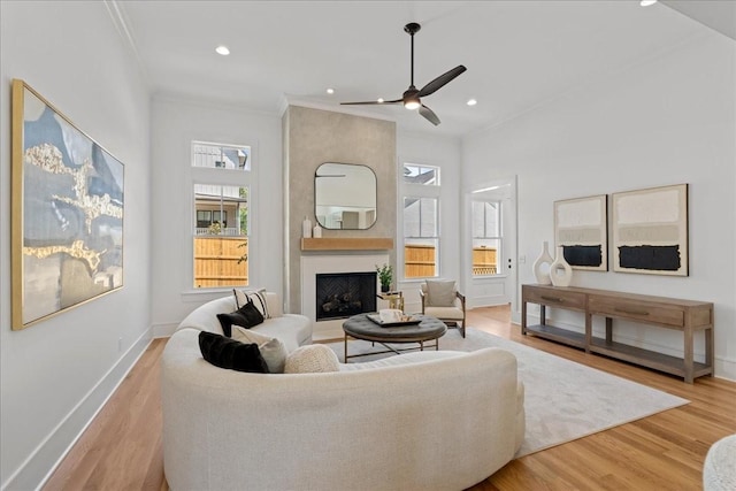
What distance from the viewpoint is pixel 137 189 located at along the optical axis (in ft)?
13.8

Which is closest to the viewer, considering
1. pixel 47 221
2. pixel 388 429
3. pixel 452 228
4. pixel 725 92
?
pixel 388 429

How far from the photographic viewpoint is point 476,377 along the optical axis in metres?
1.78

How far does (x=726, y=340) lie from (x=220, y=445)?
179 inches

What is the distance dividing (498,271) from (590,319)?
3.45m

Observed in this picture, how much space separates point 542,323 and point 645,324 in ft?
4.43

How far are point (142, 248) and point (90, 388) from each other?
7.15 feet

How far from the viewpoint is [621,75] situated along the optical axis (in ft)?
14.2

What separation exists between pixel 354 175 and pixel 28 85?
13.4 ft

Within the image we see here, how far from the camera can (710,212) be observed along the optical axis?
3.56 metres

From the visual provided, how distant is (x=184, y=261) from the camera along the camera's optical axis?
520 cm

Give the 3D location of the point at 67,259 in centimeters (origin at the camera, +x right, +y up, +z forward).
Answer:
(-190, -9, 226)

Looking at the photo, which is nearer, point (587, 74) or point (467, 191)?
point (587, 74)

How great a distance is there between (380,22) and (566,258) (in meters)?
3.87

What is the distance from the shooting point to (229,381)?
5.06 ft

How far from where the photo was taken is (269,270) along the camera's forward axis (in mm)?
5617

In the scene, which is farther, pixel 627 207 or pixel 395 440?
pixel 627 207

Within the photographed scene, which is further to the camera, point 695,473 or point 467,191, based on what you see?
point 467,191

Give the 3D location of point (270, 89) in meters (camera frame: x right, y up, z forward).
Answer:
(-1.33, 2.14, 4.89)

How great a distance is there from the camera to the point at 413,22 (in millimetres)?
3424

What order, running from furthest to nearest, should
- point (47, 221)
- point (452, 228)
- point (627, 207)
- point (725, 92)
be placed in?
point (452, 228) > point (627, 207) > point (725, 92) > point (47, 221)

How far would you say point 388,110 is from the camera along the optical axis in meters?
5.68

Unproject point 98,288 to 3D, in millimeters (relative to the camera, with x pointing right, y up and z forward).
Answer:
(-2102, -332, 2785)
